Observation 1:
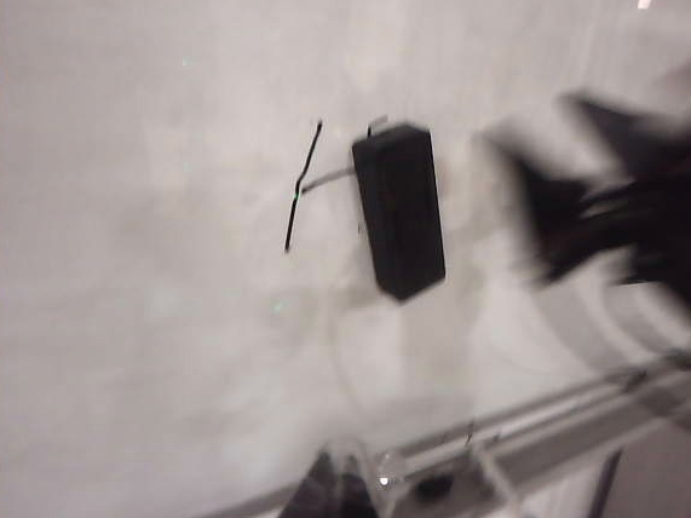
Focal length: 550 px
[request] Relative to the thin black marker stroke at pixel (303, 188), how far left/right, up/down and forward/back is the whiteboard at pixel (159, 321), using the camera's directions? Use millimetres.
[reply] 85mm left, then 84mm down, then 25mm back
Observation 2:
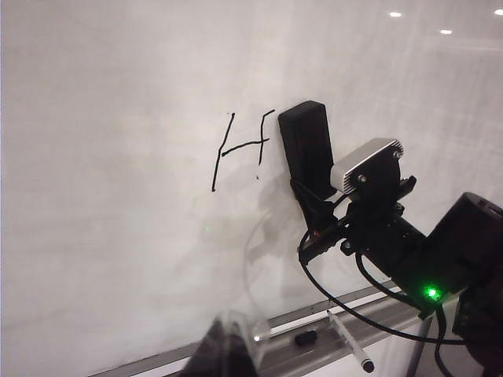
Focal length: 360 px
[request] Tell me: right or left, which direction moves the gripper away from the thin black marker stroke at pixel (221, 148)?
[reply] right
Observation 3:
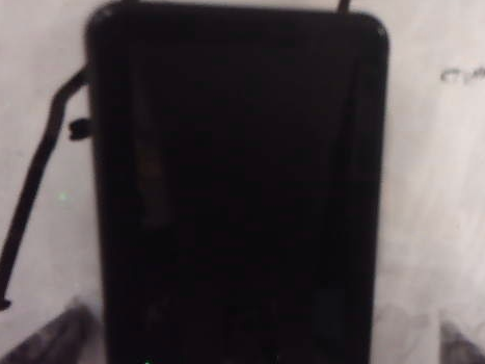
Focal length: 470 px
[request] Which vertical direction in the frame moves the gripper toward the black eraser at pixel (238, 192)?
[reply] up
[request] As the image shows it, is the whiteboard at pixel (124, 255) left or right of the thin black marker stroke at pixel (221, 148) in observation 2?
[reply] left
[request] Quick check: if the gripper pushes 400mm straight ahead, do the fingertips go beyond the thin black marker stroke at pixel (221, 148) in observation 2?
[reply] yes
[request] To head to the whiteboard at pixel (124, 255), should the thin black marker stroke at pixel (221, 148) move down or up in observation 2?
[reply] down
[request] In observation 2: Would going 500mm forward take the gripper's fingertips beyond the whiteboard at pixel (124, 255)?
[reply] yes
